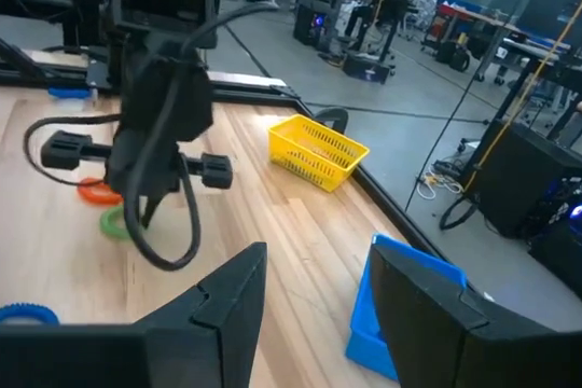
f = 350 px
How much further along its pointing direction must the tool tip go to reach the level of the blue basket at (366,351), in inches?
about 6.1 in
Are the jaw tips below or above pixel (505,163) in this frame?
below
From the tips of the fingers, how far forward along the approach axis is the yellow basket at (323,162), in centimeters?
about 43.2 cm
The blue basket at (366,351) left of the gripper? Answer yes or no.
no
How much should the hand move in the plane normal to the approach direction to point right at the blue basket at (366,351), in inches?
2.3 in to the right, 7.6 in down
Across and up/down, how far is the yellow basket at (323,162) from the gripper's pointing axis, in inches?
1.5 in to the right, 3.4 in down
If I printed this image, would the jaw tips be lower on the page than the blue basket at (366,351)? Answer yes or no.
no
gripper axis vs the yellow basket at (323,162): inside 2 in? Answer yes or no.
no
